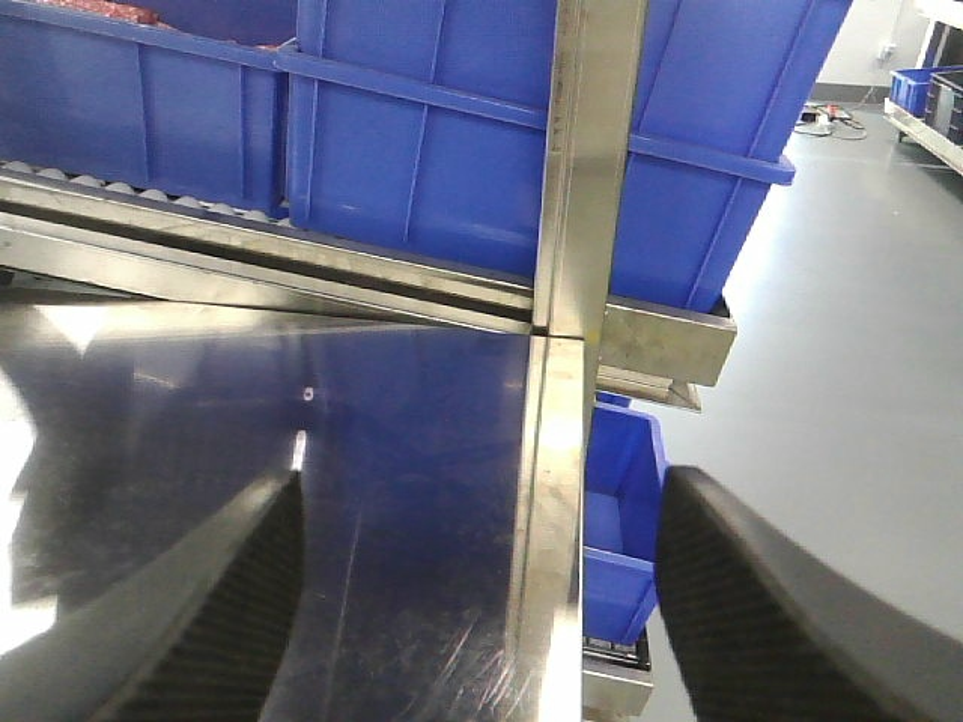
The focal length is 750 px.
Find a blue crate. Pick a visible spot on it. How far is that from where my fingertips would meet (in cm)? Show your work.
Where the fingertips would meet: pixel (480, 521), depth ≈ 12.0 cm
Blue crate: pixel (626, 458), depth ≈ 139.8 cm
Ahead = object depth − fingertip depth = 139.8 − 12.0 = 127.8 cm
Right of the fingertips ≈ 27.4 cm
Down from the fingertips ≈ 20.0 cm
Total distance = √(ahead² + right² + down²) = √(127.8² + 27.4² + 20.0²) = 132.2 cm
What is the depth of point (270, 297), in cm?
70.5
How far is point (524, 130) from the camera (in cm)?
68.7
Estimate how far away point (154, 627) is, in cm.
7.4
